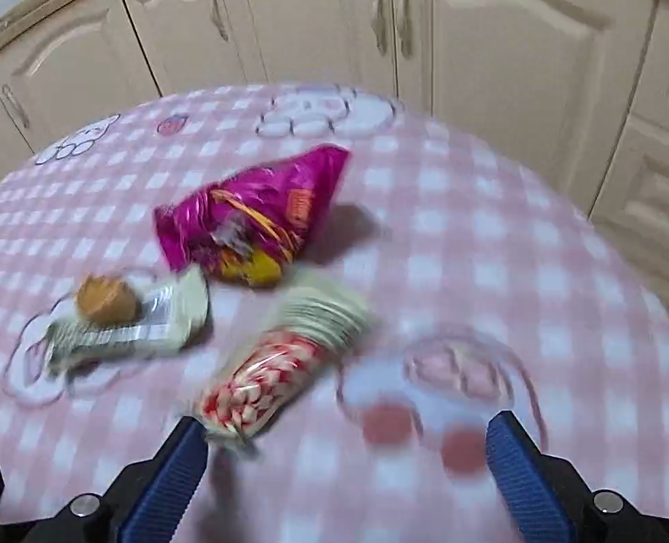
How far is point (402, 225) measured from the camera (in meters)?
0.16

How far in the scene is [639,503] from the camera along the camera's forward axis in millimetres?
87

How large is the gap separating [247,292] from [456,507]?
104mm

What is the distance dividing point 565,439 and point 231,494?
103 millimetres

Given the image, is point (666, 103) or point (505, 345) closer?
point (505, 345)

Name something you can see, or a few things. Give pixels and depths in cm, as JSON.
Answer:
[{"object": "pale wrapper", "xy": [127, 331], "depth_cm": 14.5}, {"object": "pink checked tabletop", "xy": [481, 270], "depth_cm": 14.6}, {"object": "magenta wrapper", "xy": [256, 215], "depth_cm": 14.0}, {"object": "red-and-white striped packet", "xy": [270, 382], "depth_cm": 12.3}]

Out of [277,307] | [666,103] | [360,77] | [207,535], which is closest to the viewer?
[207,535]

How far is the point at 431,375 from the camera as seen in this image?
0.13m

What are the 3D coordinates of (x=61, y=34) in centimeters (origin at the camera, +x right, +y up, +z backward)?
(-69.5, 62.0, -77.8)

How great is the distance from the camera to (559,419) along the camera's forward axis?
0.11 metres

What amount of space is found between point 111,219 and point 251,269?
0.347 feet

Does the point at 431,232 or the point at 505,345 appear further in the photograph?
the point at 431,232

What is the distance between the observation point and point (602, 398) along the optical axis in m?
0.11

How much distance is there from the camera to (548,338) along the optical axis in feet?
0.41

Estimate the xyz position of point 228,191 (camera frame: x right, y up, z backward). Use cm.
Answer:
(-3.8, 2.9, -14.6)

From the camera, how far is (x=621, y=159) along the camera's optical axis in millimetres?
547

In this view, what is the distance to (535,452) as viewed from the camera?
8.4 centimetres

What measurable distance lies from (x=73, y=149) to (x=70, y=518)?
0.28 metres
